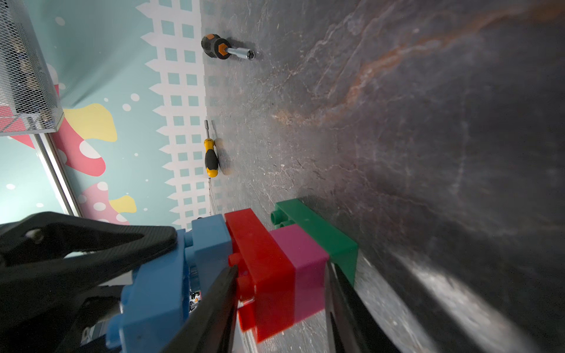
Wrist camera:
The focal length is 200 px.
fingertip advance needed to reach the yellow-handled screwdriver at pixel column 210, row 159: 398 millimeters
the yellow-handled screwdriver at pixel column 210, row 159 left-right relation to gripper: left
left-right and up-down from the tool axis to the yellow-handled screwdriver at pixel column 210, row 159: 176 millimeters to the left and 113 millimeters down
